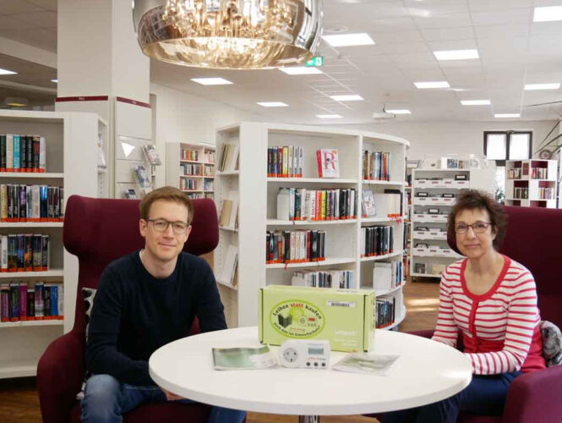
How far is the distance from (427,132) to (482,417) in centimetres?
1415

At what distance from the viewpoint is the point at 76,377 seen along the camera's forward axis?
2.22 m

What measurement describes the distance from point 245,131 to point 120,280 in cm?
233

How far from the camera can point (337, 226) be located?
4926 millimetres

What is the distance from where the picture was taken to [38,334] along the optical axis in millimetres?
3949

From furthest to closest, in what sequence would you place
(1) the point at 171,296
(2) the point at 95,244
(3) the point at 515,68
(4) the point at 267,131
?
(3) the point at 515,68 → (4) the point at 267,131 → (2) the point at 95,244 → (1) the point at 171,296

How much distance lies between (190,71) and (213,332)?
8.42m

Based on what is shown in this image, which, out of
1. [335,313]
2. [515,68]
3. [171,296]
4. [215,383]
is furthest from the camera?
[515,68]

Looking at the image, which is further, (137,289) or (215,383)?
(137,289)

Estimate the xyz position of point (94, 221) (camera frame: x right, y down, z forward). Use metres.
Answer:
(-0.80, 0.04, 2.61)

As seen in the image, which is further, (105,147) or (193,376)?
(105,147)

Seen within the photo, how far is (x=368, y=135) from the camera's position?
4892 mm

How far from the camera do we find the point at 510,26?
270 inches

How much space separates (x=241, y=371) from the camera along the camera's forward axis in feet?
5.50

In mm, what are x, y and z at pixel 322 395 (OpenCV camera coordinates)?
(101, 449, 1471)

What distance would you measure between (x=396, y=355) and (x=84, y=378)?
119cm

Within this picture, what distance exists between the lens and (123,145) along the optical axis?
555 centimetres

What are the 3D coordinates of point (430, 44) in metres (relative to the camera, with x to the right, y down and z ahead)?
(1.93, -2.16, 7.76)

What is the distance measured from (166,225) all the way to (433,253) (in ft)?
24.0

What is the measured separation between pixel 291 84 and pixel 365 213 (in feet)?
20.5

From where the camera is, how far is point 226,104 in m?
13.8

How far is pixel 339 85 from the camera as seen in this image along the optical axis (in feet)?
35.6

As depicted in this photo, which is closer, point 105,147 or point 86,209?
point 86,209
